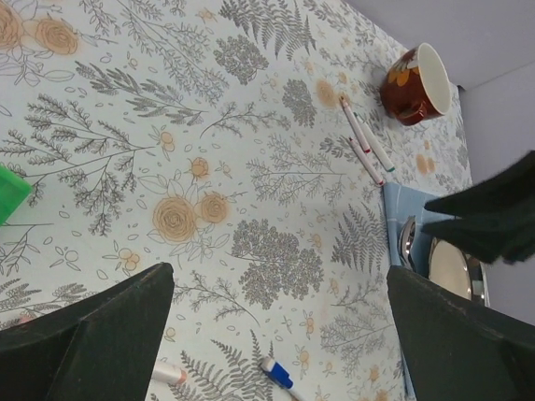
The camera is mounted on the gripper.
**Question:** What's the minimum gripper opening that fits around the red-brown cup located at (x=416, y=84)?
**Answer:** 11.6 centimetres

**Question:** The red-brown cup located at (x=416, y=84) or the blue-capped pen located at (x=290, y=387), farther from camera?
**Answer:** the red-brown cup

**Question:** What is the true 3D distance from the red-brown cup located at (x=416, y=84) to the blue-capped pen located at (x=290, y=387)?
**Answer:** 43.5 centimetres

